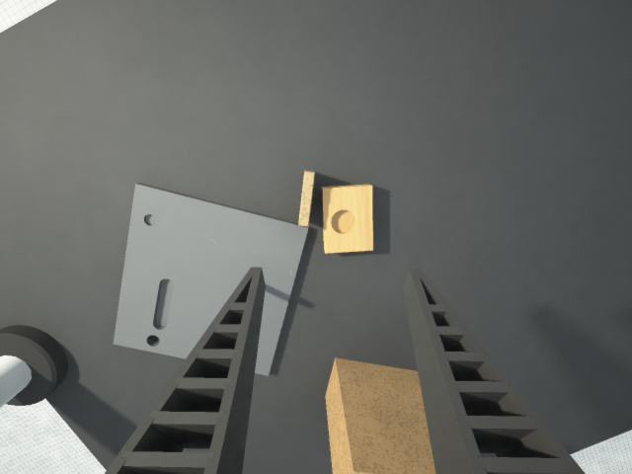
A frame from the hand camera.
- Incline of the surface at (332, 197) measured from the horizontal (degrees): 0°
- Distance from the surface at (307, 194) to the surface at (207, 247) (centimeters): 12.0 cm
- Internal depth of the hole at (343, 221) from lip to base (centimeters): 0.7 cm
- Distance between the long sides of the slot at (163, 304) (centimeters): 1.5 cm
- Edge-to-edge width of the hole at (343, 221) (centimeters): 2.5 cm
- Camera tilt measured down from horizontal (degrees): 76°
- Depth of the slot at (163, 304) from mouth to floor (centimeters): 0.7 cm
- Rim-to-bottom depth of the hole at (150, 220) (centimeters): 0.4 cm
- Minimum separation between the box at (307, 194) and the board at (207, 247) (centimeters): 0.5 cm
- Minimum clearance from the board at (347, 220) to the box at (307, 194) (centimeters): 0.9 cm
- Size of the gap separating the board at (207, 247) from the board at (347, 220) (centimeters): 1.5 cm
